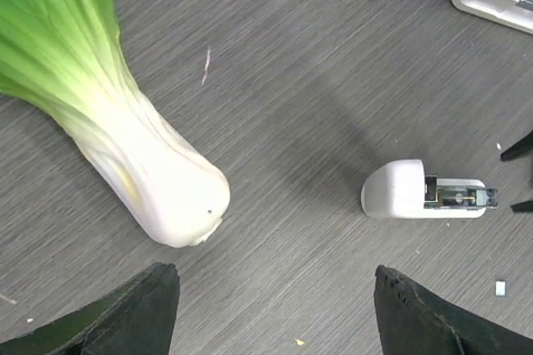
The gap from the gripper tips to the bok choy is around 17 centimeters.
